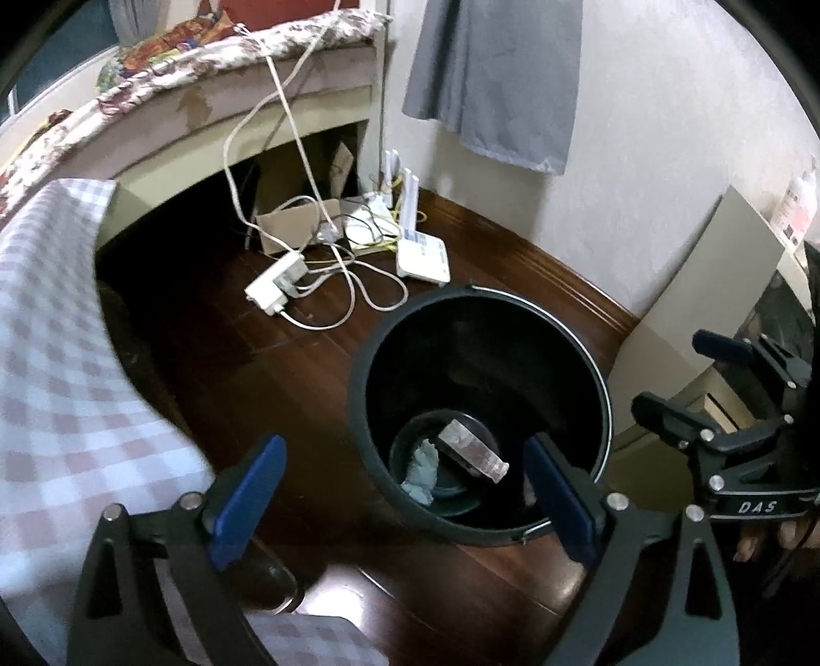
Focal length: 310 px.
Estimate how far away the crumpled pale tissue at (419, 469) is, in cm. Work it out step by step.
Real span ≈ 4.5 cm
Opposite edges: (407, 465), (437, 476)
Apparent span = sqrt((437 - 407)^2 + (476 - 465)^2) = 32 px
Distance from the camera = focal length * real span / apparent span = 310 * 4.5 / 32 = 43.6 cm
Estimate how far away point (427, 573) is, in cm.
36.0
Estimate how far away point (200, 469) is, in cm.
10.6
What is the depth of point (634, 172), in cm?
37.0
